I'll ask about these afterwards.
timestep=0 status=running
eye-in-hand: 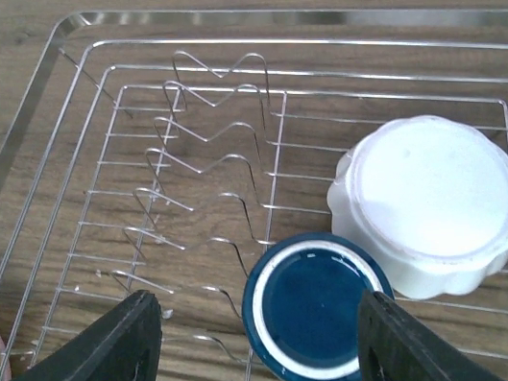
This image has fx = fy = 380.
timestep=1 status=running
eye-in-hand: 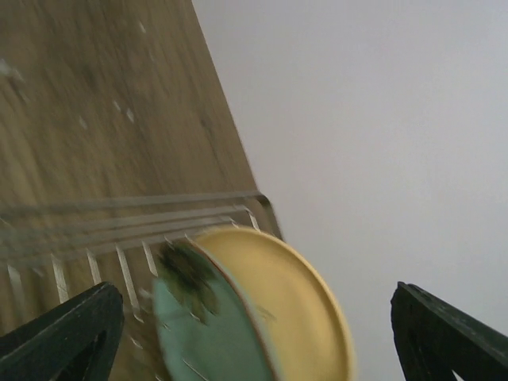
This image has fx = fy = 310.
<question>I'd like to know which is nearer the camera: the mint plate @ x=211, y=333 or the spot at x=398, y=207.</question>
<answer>The mint plate @ x=211, y=333.</answer>
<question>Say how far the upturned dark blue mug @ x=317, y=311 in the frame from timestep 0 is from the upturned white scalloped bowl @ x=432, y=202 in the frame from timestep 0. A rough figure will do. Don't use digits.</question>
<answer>One hundred twenty millimetres.</answer>
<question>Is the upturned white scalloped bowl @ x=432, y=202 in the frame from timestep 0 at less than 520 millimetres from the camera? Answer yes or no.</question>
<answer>Yes.</answer>
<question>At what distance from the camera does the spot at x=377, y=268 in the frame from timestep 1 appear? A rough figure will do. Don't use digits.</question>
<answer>Four hundred seventy-two millimetres.</answer>
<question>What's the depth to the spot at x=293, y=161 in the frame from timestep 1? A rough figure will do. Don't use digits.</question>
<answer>Five hundred forty-four millimetres.</answer>
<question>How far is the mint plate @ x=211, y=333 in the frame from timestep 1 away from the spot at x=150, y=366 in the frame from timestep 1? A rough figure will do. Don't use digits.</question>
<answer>One hundred fourteen millimetres.</answer>
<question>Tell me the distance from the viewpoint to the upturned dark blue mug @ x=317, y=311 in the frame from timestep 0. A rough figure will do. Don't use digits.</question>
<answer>Two hundred four millimetres.</answer>
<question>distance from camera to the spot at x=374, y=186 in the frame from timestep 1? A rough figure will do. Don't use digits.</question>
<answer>Four hundred sixty-six millimetres.</answer>
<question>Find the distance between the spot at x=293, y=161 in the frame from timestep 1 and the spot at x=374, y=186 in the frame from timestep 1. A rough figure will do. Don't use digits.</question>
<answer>One hundred forty-four millimetres.</answer>
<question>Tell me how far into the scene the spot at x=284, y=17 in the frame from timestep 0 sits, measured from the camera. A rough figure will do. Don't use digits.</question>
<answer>Two hundred eighty-six millimetres.</answer>
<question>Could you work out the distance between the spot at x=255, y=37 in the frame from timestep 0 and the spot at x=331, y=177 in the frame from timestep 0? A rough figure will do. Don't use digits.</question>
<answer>One hundred eighty-nine millimetres.</answer>
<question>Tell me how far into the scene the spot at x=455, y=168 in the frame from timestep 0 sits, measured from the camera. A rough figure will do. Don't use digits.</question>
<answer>Two hundred sixty-six millimetres.</answer>
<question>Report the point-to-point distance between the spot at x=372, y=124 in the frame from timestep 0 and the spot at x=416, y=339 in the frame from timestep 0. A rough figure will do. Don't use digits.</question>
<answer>Three hundred nineteen millimetres.</answer>
